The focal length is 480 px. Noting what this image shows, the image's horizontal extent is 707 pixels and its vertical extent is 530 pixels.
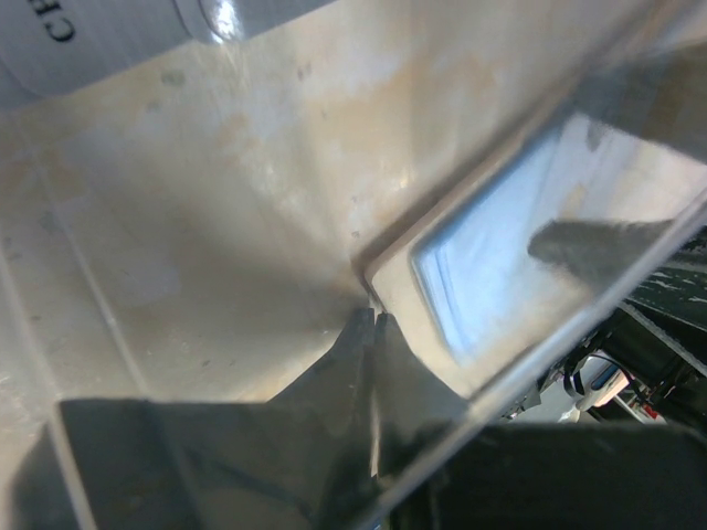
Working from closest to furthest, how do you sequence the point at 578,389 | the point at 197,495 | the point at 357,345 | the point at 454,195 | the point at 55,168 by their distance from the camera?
the point at 197,495 < the point at 55,168 < the point at 357,345 < the point at 454,195 < the point at 578,389

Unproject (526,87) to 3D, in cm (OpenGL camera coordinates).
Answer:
(4.7, 4.8, -12.7)

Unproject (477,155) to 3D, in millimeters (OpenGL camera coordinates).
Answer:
(35, 31, -133)

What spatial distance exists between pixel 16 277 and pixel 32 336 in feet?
0.044

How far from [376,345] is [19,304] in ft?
0.231

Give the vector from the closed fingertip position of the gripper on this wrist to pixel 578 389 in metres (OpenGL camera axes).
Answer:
(0.206, -0.098, -0.291)

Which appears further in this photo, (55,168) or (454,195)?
(454,195)

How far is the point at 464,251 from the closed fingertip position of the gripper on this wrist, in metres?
0.038

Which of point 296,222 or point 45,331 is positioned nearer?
point 45,331

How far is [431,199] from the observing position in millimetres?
133

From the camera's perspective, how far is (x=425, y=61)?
9.8 centimetres

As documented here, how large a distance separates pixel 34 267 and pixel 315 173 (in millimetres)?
52

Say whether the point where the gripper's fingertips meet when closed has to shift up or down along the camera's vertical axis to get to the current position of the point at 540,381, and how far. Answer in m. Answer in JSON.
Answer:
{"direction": "down", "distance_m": 0.085}

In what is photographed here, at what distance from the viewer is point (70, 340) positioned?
8.8 cm

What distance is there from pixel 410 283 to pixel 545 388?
331 mm

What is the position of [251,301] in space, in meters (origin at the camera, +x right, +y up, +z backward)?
(-0.024, -0.009, -0.113)

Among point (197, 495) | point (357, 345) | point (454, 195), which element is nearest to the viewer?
point (197, 495)

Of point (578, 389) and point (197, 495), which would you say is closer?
point (197, 495)

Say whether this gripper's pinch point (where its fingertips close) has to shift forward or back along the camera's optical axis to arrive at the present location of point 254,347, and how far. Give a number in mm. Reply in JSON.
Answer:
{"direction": "back", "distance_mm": 23}

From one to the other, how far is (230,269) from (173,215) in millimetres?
20

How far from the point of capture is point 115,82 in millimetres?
66

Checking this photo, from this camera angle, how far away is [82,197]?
0.073 metres

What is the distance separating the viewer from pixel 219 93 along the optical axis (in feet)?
0.249

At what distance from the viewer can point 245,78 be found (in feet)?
0.253

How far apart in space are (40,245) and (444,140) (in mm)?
89

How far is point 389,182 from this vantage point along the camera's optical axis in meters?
0.117

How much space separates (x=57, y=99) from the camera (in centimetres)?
6.3
